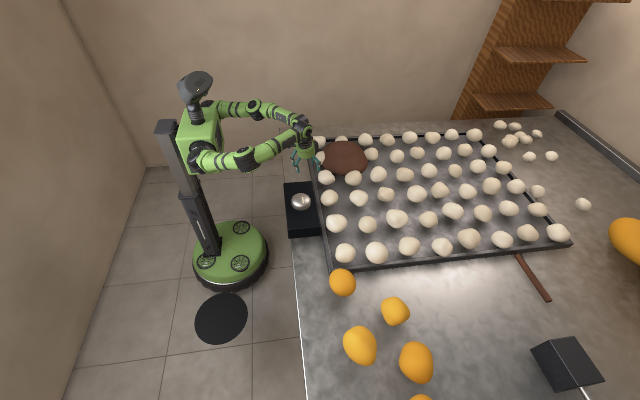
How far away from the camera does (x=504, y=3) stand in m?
2.297

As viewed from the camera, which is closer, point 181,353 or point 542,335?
point 542,335

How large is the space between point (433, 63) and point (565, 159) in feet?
4.430

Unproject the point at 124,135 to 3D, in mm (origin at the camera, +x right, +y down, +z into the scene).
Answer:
(-1799, -593, 2656)

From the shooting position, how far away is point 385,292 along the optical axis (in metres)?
1.413

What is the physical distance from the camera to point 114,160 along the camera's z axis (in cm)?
245.9

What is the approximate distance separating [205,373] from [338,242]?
4.039 feet

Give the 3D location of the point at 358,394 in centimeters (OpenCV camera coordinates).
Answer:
(15.0, 75.8, 112.5)

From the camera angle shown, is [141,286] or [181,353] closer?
[181,353]

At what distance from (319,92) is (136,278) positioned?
2.207 meters

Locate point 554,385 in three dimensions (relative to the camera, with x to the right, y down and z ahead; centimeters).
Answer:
(94.1, 74.4, 115.8)

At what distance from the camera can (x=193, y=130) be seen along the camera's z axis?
1349 mm

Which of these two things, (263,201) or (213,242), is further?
(263,201)

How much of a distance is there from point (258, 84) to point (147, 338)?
215.6 centimetres

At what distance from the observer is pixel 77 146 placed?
2012 millimetres

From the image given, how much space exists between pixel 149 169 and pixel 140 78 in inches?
39.23

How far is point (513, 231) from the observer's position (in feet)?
5.509

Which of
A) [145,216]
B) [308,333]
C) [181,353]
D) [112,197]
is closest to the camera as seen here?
[308,333]

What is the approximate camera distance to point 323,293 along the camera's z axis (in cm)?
139.3

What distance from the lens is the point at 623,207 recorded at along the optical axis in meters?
1.895

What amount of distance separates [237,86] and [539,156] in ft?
8.322

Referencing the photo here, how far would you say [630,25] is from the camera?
2156mm

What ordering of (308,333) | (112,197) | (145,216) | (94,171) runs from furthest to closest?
(145,216) > (112,197) > (94,171) > (308,333)
